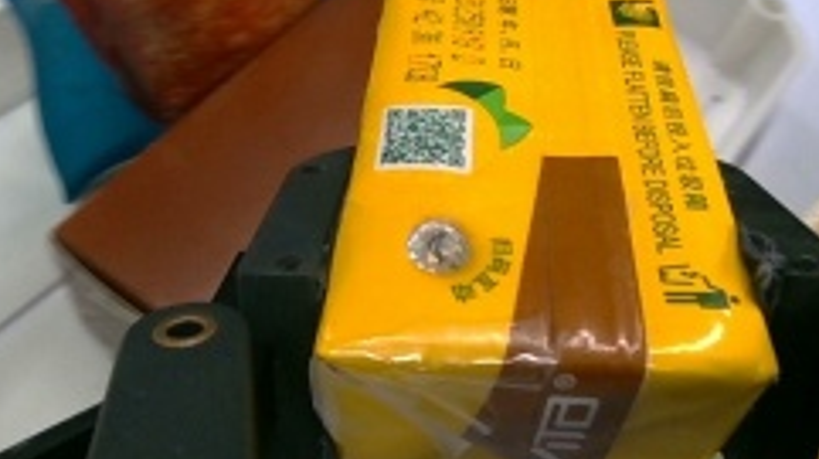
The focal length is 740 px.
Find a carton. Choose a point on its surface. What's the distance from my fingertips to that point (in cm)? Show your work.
Where the fingertips would meet: at (500, 210), depth ≈ 11.2 cm
Carton: at (531, 283), depth ≈ 7.0 cm
Forward = object depth - fingertip depth = 7.0 - 11.2 = -4.2 cm
Right of the fingertips ≈ -0.1 cm
Down from the fingertips ≈ 0.6 cm
Distance = √(forward² + right² + down²) = √((-4.2)² + (-0.1)² + 0.6²) = 4.2 cm
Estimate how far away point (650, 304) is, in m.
0.070
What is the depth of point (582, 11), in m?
0.098
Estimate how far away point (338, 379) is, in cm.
6.7
